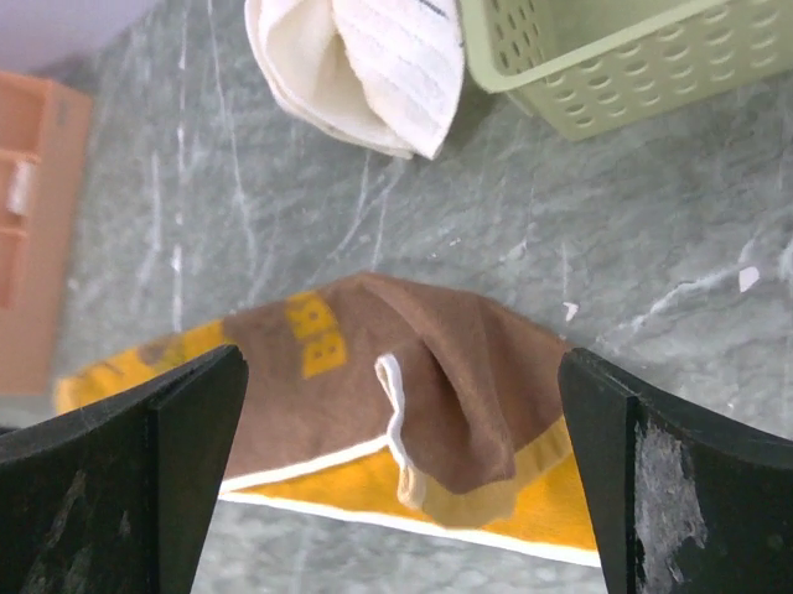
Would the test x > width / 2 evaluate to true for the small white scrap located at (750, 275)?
yes
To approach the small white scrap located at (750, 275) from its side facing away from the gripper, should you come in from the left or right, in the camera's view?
right
